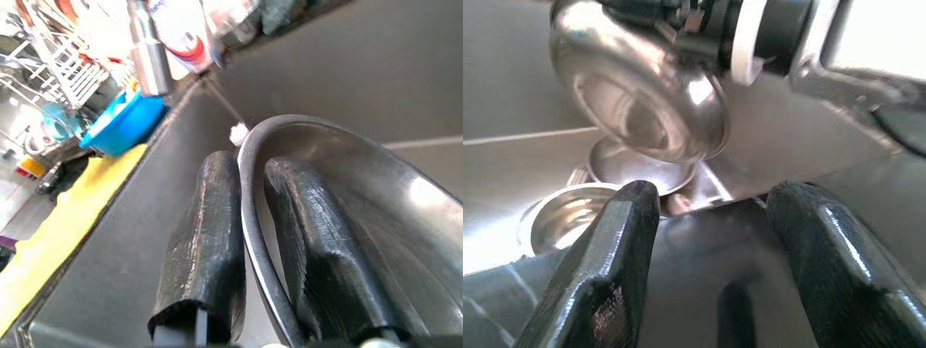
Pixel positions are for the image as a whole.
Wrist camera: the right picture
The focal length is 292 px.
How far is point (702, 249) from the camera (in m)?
0.124
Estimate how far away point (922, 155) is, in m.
0.226
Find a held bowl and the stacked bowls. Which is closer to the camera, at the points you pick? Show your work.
Held bowl: at (644, 109), depth ≈ 21.7 cm
Stacked bowls: at (571, 214), depth ≈ 39.3 cm
Depths: 21.7 < 39.3
Answer: held bowl
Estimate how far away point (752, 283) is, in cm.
11.6
